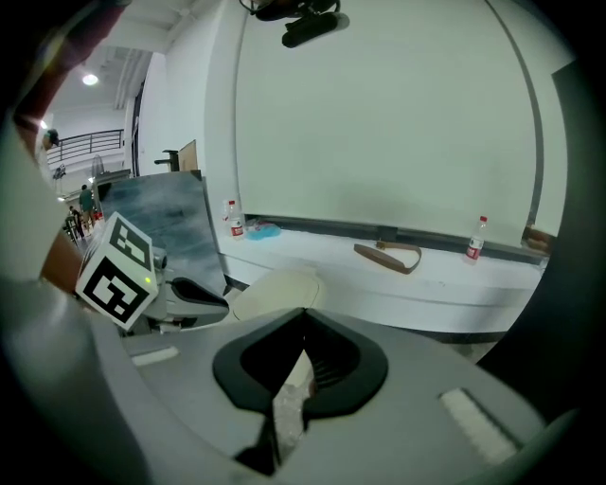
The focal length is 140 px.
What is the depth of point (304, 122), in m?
0.569
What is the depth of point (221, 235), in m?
0.807
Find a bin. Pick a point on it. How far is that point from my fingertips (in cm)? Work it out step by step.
Where the fingertips would meet: at (296, 306), depth ≈ 10.7 cm
Bin: at (275, 289), depth ≈ 39.0 cm
Forward = object depth - fingertip depth = 39.0 - 10.7 = 28.3 cm
Right of the fingertips ≈ -8.0 cm
Down from the fingertips ≈ 9.0 cm
Total distance = sqrt(forward^2 + right^2 + down^2) = sqrt(28.3^2 + (-8.0)^2 + 9.0^2) = 30.8 cm
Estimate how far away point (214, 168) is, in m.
0.688
